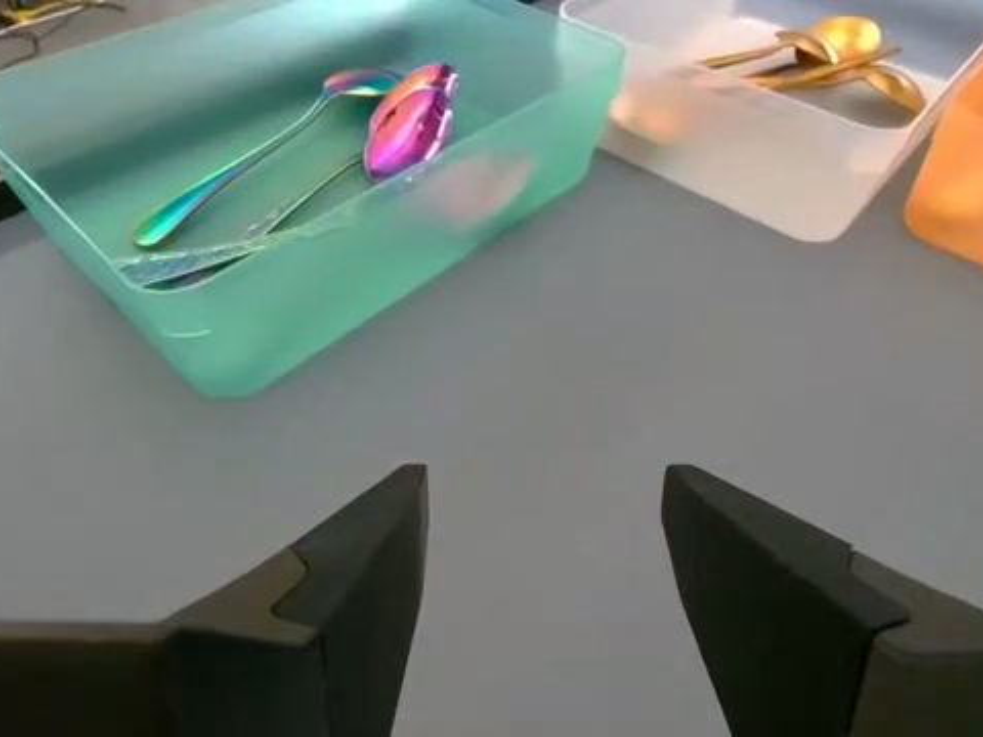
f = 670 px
Query: Suppose someone nudged the thin greenish handle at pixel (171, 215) farther from the gripper. In the camera's view, would it shift right or left?
Result: left
Query: Mirror this picture across its vertical midline: is the thin greenish handle now left or right of centre?
Result: right
